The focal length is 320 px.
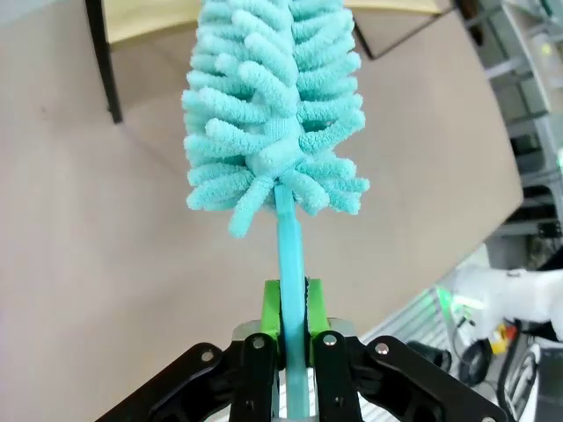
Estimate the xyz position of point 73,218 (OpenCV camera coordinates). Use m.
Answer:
(-0.240, -0.008, 0.300)

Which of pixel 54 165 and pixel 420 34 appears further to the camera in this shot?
pixel 420 34

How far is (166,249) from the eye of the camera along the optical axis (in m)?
0.346

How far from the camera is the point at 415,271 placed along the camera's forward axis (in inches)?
20.15

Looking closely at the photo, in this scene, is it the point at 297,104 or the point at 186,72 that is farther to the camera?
the point at 186,72

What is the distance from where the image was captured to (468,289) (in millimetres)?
681

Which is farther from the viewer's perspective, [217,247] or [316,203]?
[217,247]

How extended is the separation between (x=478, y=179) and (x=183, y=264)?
2.059ft

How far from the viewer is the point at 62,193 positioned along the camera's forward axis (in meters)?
0.295

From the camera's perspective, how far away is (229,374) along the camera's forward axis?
95 mm

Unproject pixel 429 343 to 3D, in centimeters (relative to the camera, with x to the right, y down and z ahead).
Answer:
(35.1, 29.1, 69.6)

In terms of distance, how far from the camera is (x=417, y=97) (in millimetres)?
544

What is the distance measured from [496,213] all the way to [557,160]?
120.0 cm

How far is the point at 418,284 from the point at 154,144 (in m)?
0.464

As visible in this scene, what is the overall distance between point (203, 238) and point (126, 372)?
0.621 ft

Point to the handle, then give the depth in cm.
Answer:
[289, 251], 12.0 cm

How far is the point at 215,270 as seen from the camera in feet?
1.211

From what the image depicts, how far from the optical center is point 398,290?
49.3 cm
